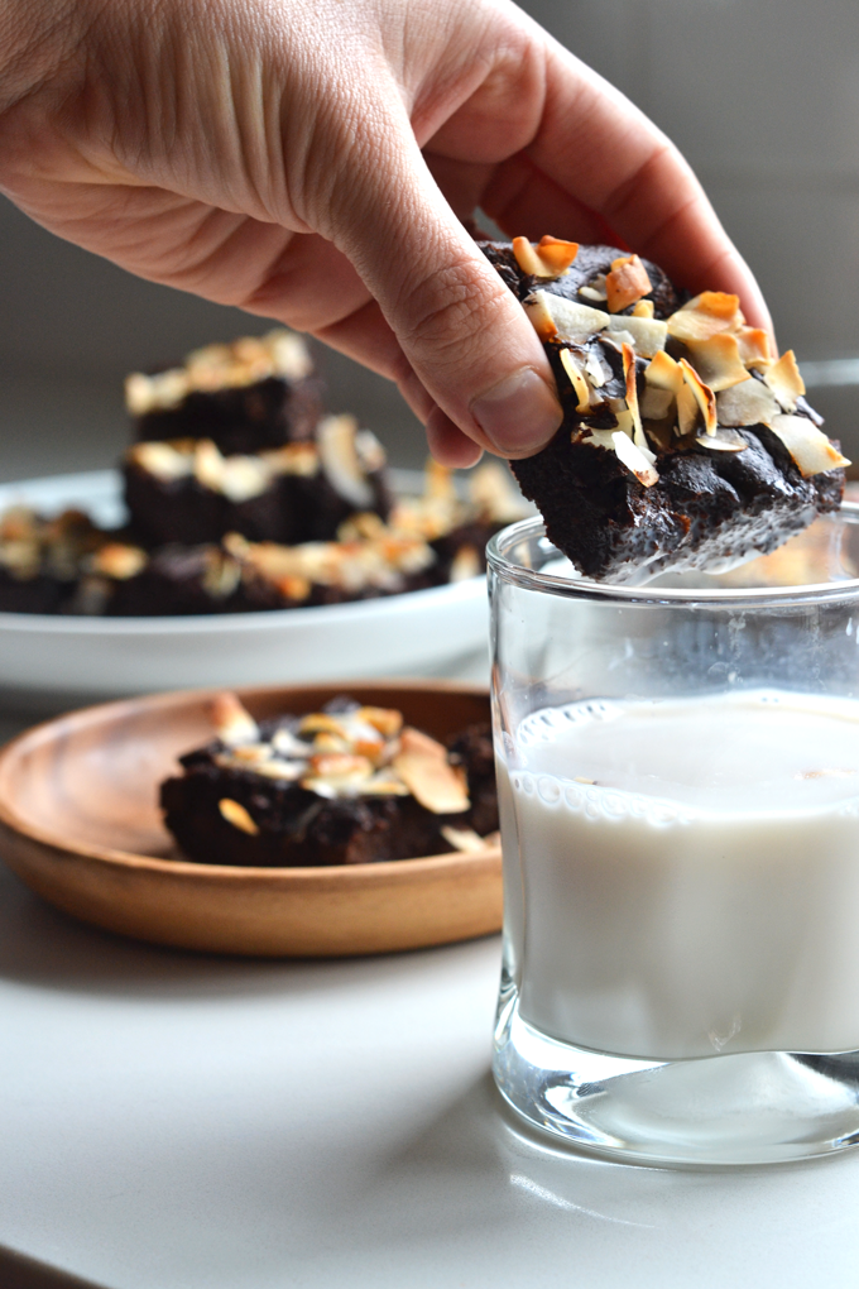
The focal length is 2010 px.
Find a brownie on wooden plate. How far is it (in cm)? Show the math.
Pixel: (326, 789)
Edge pixels: (161, 791), (488, 789)
Apparent size = sqrt((488 - 161)**2 + (791 - 789)**2) = 327 px
Real size ~ 6.6 cm
Distance from the camera = focal length * real size / apparent size = 2010 * 6.6 / 327 = 40.6 cm
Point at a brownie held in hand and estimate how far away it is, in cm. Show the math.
Pixel: (662, 421)
Edge pixels: (526, 240), (766, 552)
Apparent size = sqrt((766 - 526)**2 + (552 - 240)**2) = 394 px
Real size ~ 6.2 cm
Distance from the camera = focal length * real size / apparent size = 2010 * 6.2 / 394 = 31.6 cm
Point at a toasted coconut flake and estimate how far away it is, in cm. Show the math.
Pixel: (633, 396)
Edge pixels: (624, 344), (643, 450)
Apparent size = sqrt((643 - 624)**2 + (450 - 344)**2) = 108 px
Real size ~ 1.7 cm
Distance from the camera = focal length * real size / apparent size = 2010 * 1.7 / 108 = 31.6 cm
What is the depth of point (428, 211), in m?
0.319
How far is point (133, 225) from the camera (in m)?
0.418
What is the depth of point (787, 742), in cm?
31.6
